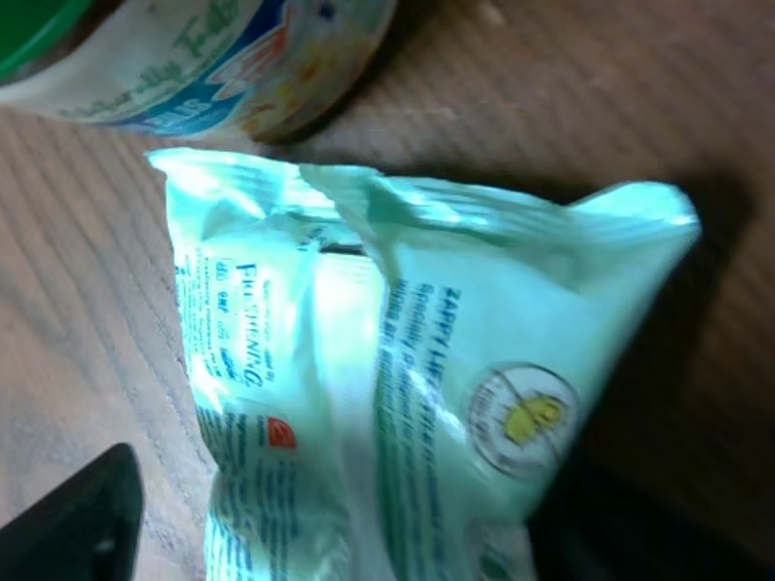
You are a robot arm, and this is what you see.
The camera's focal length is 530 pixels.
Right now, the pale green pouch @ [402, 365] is 1.5 inches from the gripper tips.
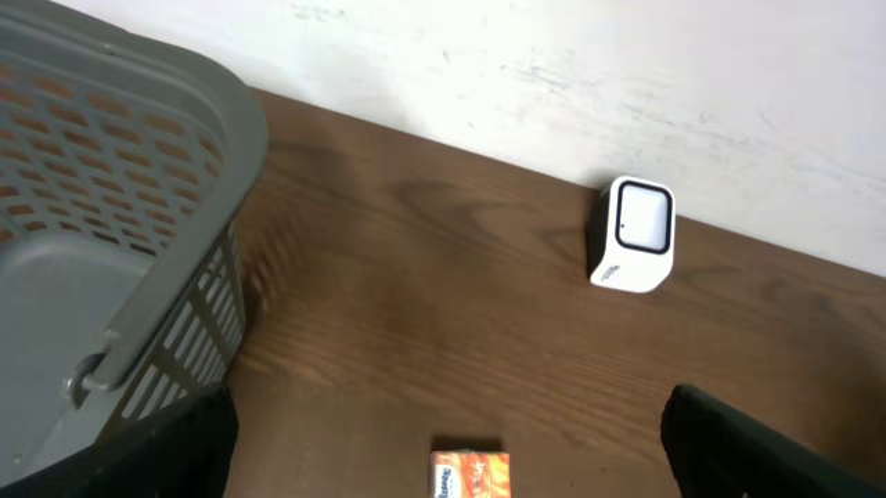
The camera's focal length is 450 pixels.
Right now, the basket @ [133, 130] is 12.0 inches from the gripper tips.
